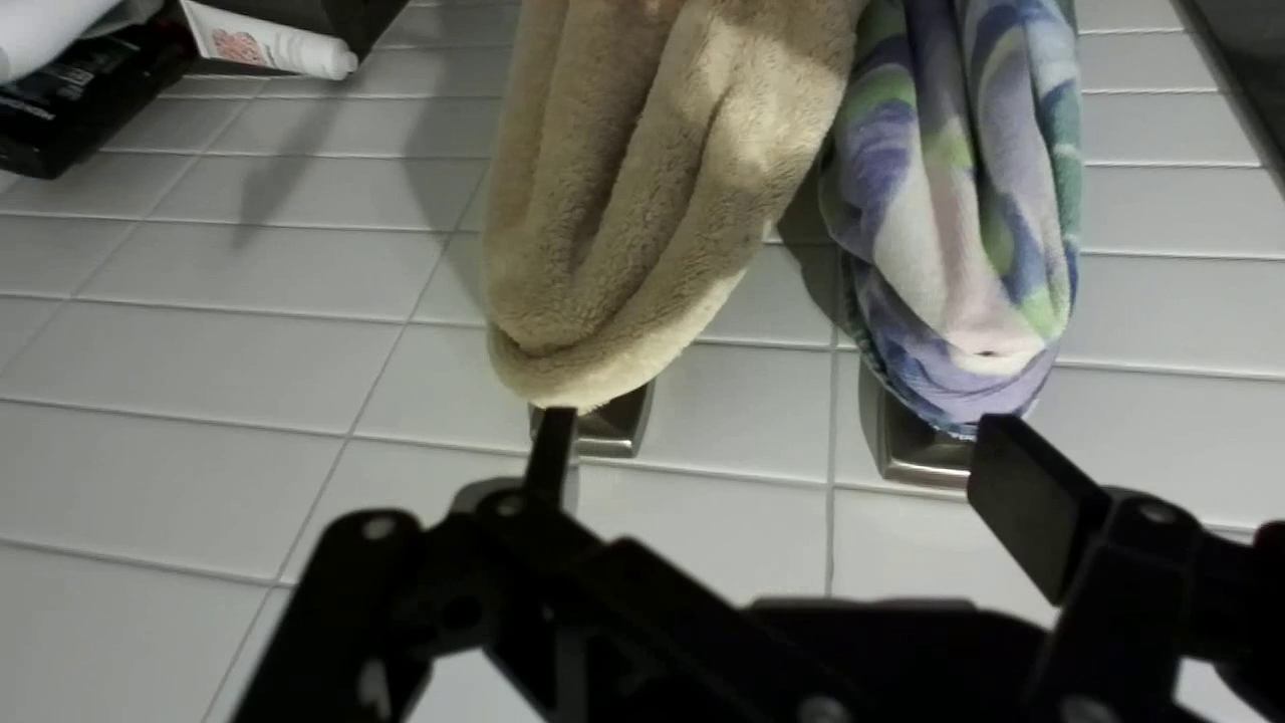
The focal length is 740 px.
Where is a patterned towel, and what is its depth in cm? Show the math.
Position in the image: (963, 182)
Edges: (824, 217), (1079, 217)
Apparent span = 1079 - 824 = 255 px
True span ≈ 10.0 cm
Distance from the camera = focal length · true span / apparent span = 740 · 10.0 / 255 = 29.0 cm
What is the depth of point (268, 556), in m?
0.33
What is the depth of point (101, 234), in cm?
48.8
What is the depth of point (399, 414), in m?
0.37
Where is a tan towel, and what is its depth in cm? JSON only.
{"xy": [643, 182], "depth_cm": 27.7}
